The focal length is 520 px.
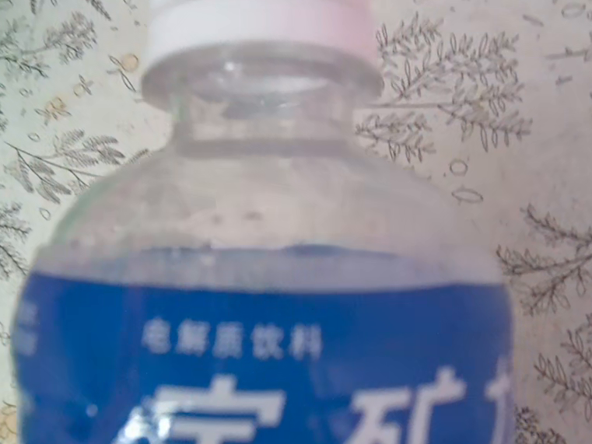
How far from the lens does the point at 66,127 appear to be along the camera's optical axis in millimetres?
248

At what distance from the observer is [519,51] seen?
215 millimetres

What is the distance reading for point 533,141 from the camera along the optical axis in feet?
0.68

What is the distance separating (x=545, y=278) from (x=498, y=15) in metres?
0.10

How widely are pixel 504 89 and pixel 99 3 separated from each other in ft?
0.63

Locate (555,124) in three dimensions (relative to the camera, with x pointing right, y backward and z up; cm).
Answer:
(10.0, -20.7, 3.5)

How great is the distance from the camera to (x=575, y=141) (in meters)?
0.20

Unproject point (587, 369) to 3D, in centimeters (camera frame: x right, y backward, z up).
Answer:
(10.3, -18.7, -4.9)

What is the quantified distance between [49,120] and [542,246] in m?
0.22

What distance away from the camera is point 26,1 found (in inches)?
10.55

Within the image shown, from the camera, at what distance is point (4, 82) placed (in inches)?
10.24

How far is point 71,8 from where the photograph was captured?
26.1 cm

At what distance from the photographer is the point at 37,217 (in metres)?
0.24

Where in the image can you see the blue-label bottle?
(270, 431)
